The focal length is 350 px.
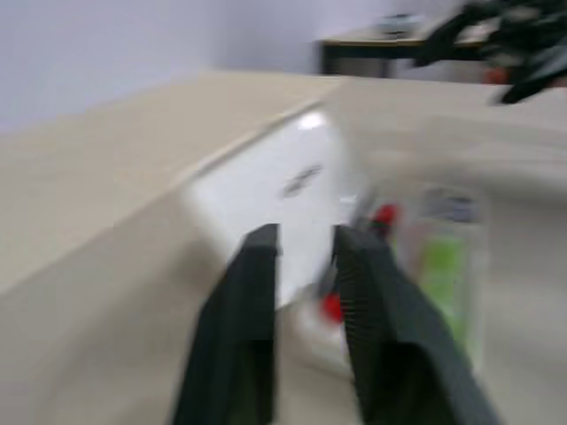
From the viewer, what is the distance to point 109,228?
279mm

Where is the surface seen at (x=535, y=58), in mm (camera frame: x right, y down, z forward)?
(182, -112, 249)

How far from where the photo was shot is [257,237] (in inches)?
3.45

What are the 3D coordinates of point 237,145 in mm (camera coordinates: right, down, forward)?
(-25, -38, 193)

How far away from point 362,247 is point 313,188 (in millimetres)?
156

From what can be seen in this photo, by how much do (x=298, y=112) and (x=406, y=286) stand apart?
0.196 meters

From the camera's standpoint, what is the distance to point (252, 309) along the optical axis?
65 millimetres

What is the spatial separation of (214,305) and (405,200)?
9.78 inches

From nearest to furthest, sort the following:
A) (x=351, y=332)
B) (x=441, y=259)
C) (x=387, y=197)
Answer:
(x=351, y=332), (x=441, y=259), (x=387, y=197)

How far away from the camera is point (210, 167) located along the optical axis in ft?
0.568

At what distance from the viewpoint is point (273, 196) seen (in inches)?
7.94

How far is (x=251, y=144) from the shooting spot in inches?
7.91

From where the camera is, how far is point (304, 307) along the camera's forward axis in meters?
0.181

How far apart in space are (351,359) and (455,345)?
0.023 meters

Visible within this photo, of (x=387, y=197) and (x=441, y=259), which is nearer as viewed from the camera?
(x=441, y=259)

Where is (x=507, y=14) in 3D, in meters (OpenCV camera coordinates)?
(0.166, -0.149, 0.256)

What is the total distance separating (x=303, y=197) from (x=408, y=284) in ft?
0.507

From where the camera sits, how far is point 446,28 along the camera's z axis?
0.286 m

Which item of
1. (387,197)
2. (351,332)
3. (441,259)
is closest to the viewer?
(351,332)

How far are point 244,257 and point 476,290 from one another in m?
0.175

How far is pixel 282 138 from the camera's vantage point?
0.223 metres
